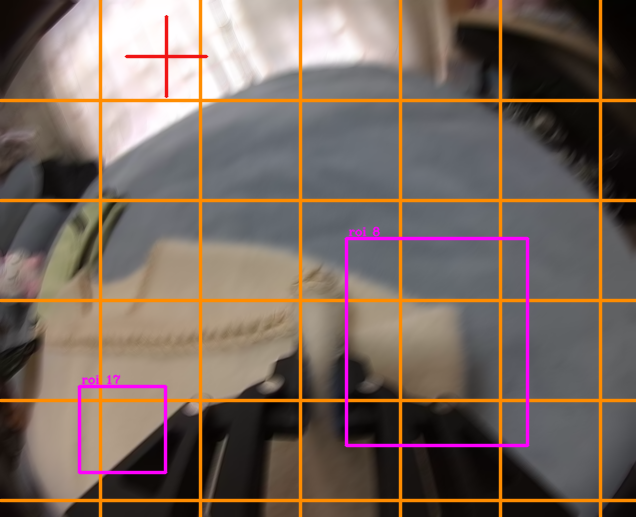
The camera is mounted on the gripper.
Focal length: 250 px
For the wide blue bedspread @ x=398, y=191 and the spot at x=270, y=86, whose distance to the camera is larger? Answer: the spot at x=270, y=86
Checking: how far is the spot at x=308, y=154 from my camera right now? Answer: 0.279 meters
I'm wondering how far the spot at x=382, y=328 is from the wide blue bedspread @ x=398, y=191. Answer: 0.137 meters
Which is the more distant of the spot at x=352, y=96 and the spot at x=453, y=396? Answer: the spot at x=352, y=96
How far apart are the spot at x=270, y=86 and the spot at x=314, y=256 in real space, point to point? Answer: 0.728 meters
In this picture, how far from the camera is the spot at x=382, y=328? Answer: 0.130 meters
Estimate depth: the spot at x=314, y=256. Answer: 0.186 meters
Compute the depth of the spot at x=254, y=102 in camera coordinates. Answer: 0.511 meters
